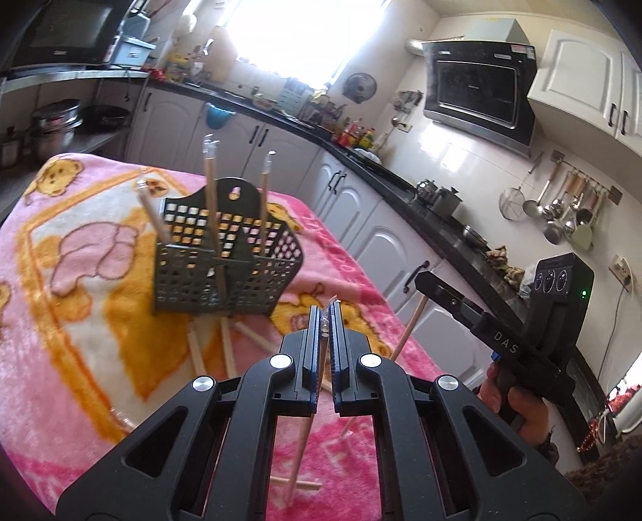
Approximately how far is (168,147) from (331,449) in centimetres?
166.5

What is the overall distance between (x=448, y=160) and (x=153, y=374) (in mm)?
1644

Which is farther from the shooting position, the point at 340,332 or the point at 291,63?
the point at 291,63

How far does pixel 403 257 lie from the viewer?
2.578 feet

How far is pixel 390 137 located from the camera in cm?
182.1

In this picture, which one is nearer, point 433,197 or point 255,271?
point 255,271

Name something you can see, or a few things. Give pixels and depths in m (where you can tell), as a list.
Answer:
- pink bear-print blanket [72, 304]
- black perforated utensil basket [225, 265]: 0.256 m

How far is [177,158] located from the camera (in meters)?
1.30

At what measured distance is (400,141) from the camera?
1.72 metres

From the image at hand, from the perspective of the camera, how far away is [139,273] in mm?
274

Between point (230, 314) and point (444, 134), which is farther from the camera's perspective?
point (444, 134)

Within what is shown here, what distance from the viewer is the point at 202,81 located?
138.3 centimetres

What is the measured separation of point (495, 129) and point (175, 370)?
151.8 cm

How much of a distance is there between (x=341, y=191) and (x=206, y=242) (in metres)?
1.04

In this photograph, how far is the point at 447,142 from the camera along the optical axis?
4.375ft

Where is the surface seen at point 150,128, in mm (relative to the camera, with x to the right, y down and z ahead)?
(-1048, -787, 1106)

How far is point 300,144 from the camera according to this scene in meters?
1.50

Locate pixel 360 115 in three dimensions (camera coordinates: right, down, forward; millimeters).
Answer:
(357, -1251, 1939)
